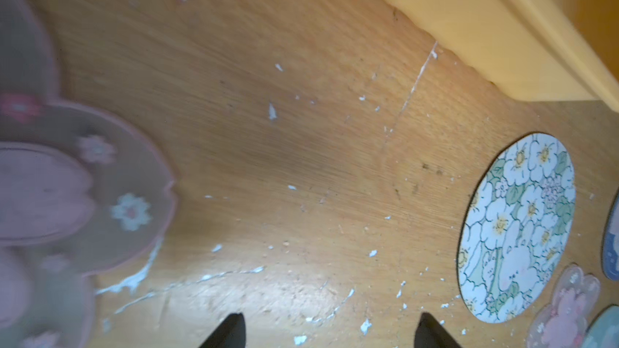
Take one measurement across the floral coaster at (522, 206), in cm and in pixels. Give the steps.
Real span ≈ 17.9 cm
Opposite edges: (484, 321), (549, 135)
Span in pixels = sqrt((549 - 484)^2 + (321 - 135)^2) = 197 px
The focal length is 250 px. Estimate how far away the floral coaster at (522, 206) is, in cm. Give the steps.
Distance = focal length * real span / span in pixels = 250 * 17.9 / 197 = 22.7 cm
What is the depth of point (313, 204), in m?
0.14
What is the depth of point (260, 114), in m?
0.12
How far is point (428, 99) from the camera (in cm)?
16.5
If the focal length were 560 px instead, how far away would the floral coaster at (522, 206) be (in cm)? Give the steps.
Distance = focal length * real span / span in pixels = 560 * 17.9 / 197 = 50.9 cm
